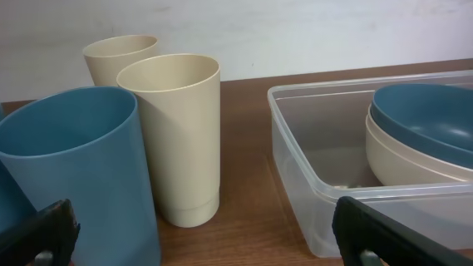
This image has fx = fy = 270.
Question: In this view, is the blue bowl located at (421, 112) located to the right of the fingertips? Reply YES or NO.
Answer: YES

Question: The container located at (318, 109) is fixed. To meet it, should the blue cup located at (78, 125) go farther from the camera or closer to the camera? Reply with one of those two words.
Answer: farther

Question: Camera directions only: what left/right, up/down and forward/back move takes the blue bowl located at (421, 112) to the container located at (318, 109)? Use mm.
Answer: 131 mm left, 5 mm up and 12 mm forward

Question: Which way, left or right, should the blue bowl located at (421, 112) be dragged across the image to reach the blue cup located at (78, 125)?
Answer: left

